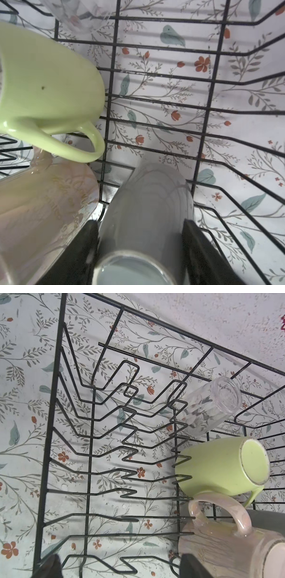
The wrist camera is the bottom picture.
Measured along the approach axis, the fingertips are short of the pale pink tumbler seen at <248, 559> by 7cm.
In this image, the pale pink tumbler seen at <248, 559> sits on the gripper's right.
